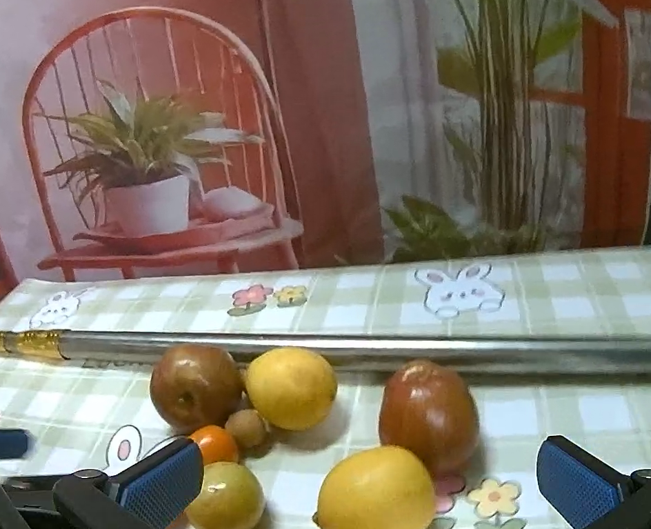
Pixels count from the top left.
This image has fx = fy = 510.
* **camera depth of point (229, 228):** 852 millimeters
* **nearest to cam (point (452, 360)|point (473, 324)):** point (452, 360)
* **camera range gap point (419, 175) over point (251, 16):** 108 millimeters
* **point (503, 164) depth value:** 755 millimeters
